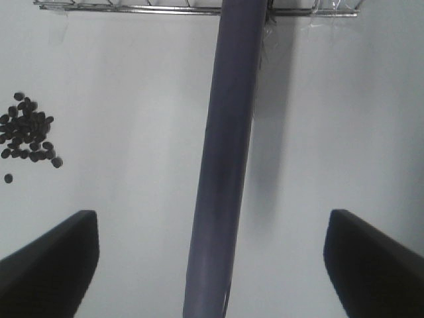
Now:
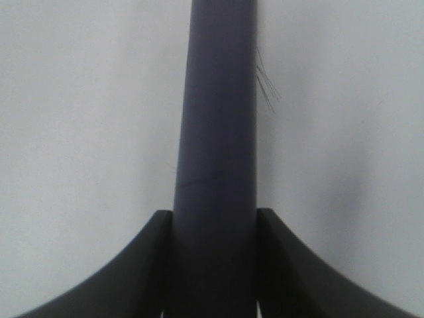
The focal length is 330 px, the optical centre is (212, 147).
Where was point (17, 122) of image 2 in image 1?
[143, 180]
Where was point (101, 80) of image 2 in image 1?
[197, 149]
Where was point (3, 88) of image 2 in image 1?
[134, 157]
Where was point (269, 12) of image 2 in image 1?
[332, 88]
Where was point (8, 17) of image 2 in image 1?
[136, 108]
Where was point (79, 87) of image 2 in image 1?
[183, 155]
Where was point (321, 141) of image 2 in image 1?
[380, 196]
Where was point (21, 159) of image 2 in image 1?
[146, 205]
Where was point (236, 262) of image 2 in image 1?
moved
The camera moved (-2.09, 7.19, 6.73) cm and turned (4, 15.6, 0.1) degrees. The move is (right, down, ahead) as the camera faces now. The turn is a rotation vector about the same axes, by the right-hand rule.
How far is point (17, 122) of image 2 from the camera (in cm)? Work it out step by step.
Same point in image 1: (143, 180)
Lens distortion: small
Corrected for the turn = (143, 180) rotated by (-4, -15.6, -0.1) degrees = (40, 208)
Parallax in y = 208 - 122 = 86 px
Pixels from centre = 208 - 147 = 61 px
Depth = (focal length * move down - pixels from centre * move ahead) / parallax = (330 * 7.19 - 61 * 6.73) / 86 = (2372.7 - 410.53) / 86 = 1962.17 / 86 = 22.8 cm
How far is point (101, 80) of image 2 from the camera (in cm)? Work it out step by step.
Same point in image 1: (197, 149)
Lens distortion: small
Corrected for the turn = (197, 149) rotated by (-4, -15.6, -0.1) degrees = (103, 173)
Parallax in y = 173 - 80 = 93 px
Pixels from centre = 173 - 147 = 26 px
Depth = (focal length * move down - pixels from centre * move ahead) / parallax = (330 * 7.19 - 26 * 6.73) / 93 = (2372.7 - 174.98) / 93 = 2197.72 / 93 = 23.6 cm
